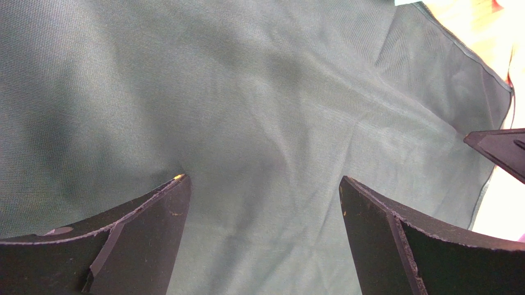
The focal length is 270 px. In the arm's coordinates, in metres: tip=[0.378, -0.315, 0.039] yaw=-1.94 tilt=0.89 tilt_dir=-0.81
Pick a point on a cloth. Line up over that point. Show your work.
Cloth: pixel (268, 96)
Going straight down, the gripper lands at: (245, 175)
Error right in the image ≈ 0.016 m
Error up in the image ≈ 0.051 m
Image right, in the arm's axes = (cos(yaw), sin(yaw)) = (cos(-1.94), sin(-1.94)) = (-0.361, -0.933)
Image up, in the arm's axes = (-sin(yaw), cos(yaw)) = (0.933, -0.361)
Move = error right * image right + error up * image up = 0.016 * (-0.361, -0.933) + 0.051 * (0.933, -0.361) = (0.042, -0.033) m
Goal = tip + move = (0.378, -0.315) + (0.042, -0.033) = (0.420, -0.348) m
Length of the move = sqrt(0.042^2 + (-0.033)^2) = 0.053 m
Lined up to begin with (within 0.02 m)? 0.053 >= 0.02, so no
